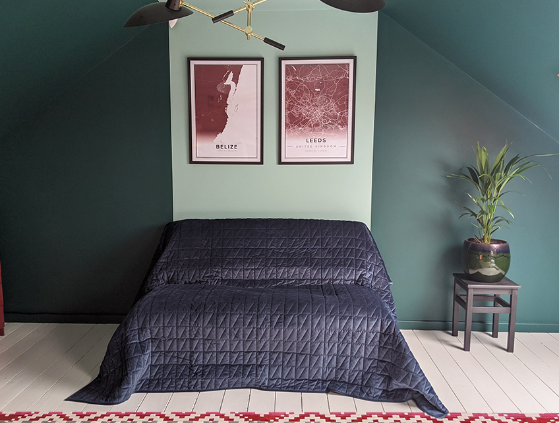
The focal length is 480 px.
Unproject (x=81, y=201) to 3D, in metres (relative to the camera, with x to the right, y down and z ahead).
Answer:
(-1.54, -0.08, 3.68)

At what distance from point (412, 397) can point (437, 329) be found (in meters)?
1.26

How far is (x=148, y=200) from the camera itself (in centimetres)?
369

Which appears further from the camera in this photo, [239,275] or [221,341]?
[239,275]

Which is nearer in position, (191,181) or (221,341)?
(221,341)

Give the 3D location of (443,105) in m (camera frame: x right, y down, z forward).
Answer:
(1.21, -0.78, 3.58)

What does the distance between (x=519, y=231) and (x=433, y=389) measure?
160cm

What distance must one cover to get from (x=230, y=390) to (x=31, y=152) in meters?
2.38

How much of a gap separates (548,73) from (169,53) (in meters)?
2.52

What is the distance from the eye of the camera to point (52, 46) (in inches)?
115

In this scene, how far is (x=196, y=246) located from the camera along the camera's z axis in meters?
3.43

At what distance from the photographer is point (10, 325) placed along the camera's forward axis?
3.69 metres

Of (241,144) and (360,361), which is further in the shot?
(241,144)

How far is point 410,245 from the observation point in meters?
3.69

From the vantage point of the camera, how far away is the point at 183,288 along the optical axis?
120 inches

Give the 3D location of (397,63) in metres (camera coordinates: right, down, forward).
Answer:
(0.87, -1.09, 3.57)

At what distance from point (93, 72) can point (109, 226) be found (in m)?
1.18

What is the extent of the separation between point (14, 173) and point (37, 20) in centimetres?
152

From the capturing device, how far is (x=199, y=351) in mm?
2687

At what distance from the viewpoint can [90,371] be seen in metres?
2.92

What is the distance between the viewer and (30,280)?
374cm
